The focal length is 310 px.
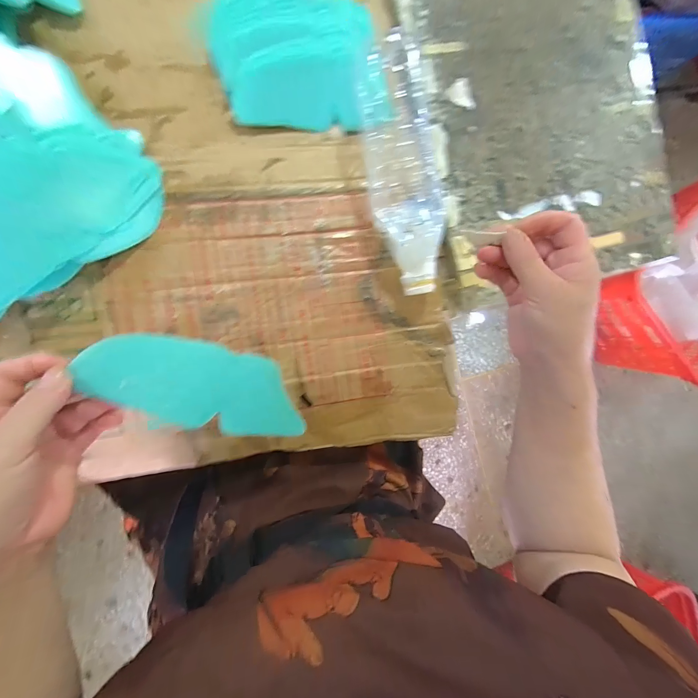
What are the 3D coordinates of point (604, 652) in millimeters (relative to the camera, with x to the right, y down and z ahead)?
(128, 152, 157)

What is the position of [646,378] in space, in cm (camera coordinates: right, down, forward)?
(128.4, 12.5, 134.6)

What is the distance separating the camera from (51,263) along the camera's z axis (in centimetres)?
26.3

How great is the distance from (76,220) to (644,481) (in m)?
2.05

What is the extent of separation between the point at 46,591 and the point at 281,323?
26.1 cm

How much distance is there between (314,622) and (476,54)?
532mm

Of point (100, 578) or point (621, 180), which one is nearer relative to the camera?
point (621, 180)

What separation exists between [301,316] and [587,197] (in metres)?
0.37

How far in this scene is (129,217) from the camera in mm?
293

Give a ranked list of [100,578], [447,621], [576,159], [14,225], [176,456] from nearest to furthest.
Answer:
[447,621], [14,225], [176,456], [576,159], [100,578]

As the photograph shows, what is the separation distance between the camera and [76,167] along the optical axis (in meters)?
0.26

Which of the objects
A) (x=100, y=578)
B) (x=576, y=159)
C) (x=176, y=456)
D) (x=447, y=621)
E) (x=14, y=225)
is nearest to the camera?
(x=447, y=621)

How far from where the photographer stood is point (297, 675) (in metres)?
0.16

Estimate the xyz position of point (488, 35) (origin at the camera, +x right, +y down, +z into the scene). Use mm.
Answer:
(154, -347, 346)

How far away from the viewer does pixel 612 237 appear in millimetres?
378

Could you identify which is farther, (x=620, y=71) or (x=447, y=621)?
(x=620, y=71)

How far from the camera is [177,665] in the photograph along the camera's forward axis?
182 mm

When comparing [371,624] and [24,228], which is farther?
[24,228]

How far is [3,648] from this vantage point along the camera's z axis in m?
0.19

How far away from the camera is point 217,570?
0.30 m

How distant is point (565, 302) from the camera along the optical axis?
24.6 centimetres

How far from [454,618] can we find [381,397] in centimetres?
20.4

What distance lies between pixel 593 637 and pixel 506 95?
1.572 ft
